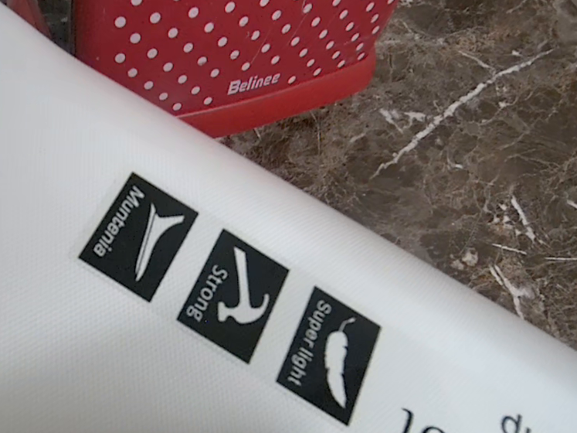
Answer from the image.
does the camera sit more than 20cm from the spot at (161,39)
Yes
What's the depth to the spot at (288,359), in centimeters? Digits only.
13.5
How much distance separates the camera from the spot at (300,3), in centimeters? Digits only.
35.7
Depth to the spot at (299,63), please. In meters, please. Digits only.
0.404
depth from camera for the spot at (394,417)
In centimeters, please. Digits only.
13.9
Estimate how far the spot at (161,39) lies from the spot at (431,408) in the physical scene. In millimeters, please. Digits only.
251
